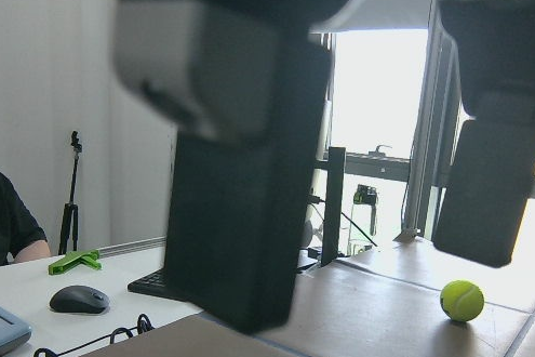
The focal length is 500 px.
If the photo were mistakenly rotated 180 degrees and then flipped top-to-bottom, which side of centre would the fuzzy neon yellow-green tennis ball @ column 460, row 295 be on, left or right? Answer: Left.
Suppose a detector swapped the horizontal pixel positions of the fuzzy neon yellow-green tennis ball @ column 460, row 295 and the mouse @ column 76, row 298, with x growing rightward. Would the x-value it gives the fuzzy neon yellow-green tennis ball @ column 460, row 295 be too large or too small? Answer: Too small.
